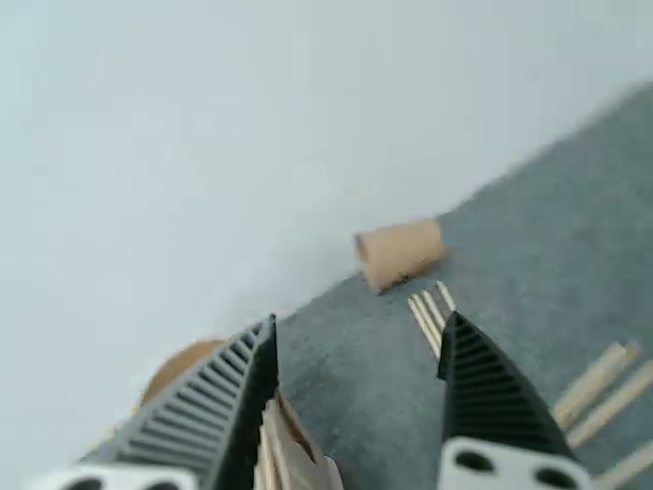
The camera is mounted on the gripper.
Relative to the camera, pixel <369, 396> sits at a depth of 35.4 centimetres.
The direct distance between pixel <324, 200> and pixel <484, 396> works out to 44.2 centimetres.
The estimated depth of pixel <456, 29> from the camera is 48.1 centimetres.
